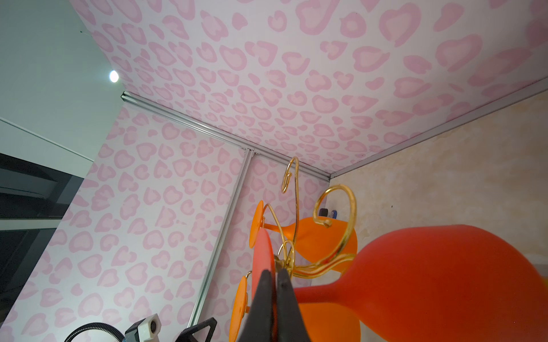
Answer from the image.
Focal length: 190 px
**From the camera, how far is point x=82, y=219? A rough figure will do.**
27 in

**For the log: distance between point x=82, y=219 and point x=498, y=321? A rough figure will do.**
39 in

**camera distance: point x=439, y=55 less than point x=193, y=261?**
Yes

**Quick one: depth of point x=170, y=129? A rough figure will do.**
32 in

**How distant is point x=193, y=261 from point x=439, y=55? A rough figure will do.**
35 in

